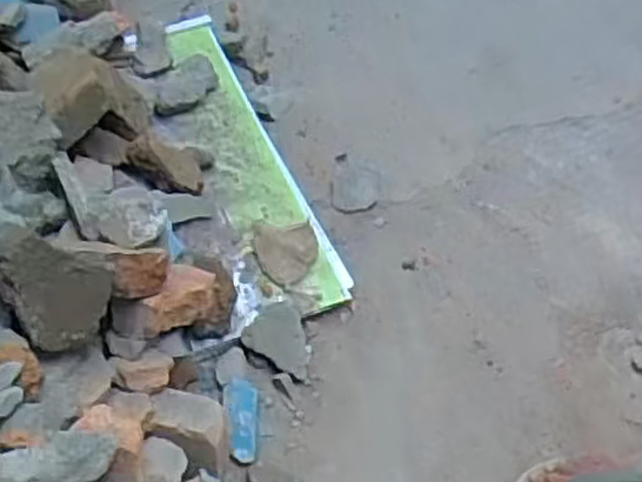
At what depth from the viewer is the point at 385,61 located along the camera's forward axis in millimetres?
1283

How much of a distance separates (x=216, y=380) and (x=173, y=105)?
38.6cm

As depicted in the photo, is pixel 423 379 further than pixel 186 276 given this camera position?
Yes

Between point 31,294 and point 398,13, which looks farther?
point 398,13

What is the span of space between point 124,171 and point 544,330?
1.830 feet

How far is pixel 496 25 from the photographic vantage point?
4.438ft

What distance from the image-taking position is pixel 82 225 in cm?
82.4

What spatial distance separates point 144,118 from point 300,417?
418mm

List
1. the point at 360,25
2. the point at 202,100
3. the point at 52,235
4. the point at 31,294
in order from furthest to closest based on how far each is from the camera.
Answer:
the point at 360,25 → the point at 202,100 → the point at 52,235 → the point at 31,294

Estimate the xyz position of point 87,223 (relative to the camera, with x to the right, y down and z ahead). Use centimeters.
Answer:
(-23.3, -1.7, 82.0)

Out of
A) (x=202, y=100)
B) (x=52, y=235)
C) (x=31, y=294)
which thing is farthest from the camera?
(x=202, y=100)

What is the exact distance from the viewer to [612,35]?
4.355 feet

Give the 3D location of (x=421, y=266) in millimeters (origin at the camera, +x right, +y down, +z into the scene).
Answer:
(130, 33, 1082)

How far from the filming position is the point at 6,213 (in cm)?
76.7

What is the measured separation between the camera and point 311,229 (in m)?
1.05

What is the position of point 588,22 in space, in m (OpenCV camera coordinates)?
(0.415, -0.338, 1.334)

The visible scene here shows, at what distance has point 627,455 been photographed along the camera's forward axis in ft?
3.03

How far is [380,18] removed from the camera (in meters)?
1.31

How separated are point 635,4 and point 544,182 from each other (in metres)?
0.40

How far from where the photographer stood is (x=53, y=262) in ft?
2.33

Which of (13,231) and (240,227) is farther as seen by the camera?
(240,227)

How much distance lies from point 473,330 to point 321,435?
238 mm

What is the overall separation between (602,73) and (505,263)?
387 millimetres
